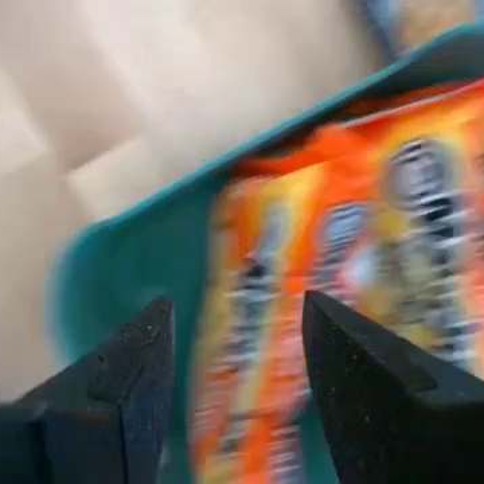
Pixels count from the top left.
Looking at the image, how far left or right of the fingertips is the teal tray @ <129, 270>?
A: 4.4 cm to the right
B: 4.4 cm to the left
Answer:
B
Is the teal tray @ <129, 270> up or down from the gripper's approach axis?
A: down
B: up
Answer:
A
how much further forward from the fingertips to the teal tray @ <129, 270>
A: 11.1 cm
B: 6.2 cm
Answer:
A
